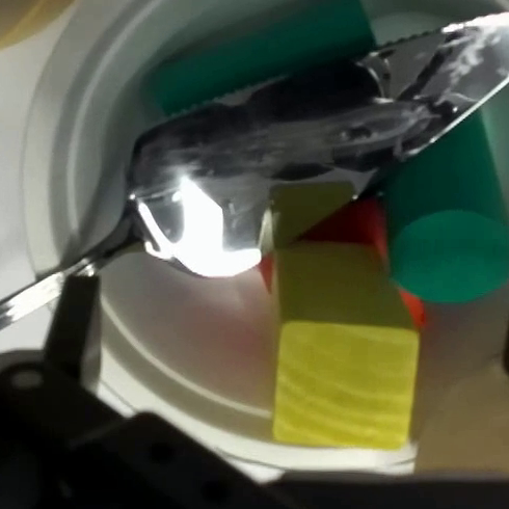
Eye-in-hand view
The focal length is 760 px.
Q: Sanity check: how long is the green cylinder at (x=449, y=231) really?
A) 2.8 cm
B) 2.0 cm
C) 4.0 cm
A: C
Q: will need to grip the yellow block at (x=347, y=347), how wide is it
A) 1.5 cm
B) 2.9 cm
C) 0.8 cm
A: B
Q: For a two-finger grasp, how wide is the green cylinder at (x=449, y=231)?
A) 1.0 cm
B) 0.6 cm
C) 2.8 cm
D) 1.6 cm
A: C
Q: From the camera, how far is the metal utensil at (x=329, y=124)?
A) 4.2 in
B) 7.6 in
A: B
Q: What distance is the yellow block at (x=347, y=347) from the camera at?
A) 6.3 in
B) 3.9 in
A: A
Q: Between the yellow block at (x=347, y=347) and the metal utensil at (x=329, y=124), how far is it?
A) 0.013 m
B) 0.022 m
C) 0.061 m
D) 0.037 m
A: C
